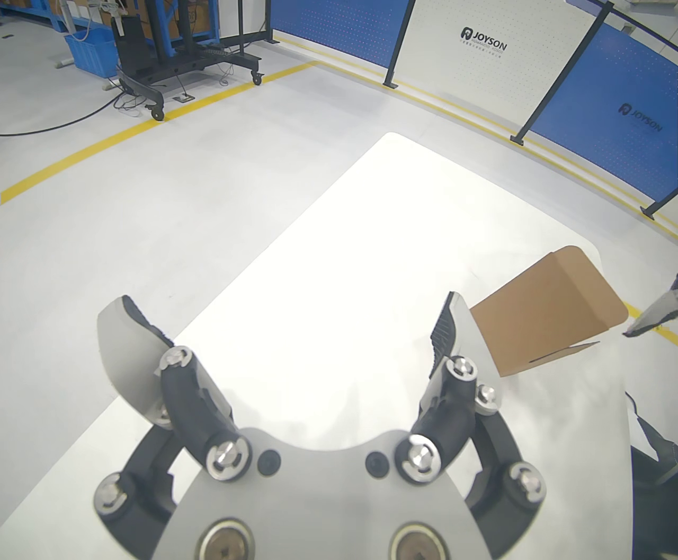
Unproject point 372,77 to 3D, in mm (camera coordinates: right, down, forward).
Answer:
(517, -2206, 2602)

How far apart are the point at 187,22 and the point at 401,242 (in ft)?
8.337

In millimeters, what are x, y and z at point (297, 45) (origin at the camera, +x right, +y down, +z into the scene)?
(-303, -2771, 2799)

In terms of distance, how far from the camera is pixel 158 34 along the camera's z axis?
158.2cm

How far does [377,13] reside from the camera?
222.2 centimetres

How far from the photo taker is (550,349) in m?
0.234

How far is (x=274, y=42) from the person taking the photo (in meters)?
2.828

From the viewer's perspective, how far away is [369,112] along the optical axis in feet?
7.063

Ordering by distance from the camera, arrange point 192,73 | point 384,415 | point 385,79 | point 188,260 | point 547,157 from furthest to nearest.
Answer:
point 385,79 > point 547,157 > point 192,73 > point 188,260 > point 384,415

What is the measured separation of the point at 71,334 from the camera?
82.0 centimetres

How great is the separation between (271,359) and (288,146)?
1676 mm

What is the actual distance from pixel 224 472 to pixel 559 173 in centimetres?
327.4

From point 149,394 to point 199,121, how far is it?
80.56 inches

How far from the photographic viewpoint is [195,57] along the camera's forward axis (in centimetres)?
183.4

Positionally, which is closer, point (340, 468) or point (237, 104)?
point (340, 468)

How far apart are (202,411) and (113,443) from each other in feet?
0.740

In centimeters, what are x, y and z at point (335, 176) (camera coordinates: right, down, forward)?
(7.0, -65.8, 153.2)

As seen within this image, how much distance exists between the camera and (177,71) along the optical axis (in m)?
1.728

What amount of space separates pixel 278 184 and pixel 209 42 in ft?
6.631

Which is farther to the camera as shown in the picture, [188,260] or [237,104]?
[237,104]

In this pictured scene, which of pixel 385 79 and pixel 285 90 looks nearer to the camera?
pixel 285 90

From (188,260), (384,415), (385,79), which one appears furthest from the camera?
(385,79)

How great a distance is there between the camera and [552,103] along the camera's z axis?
2.027 meters
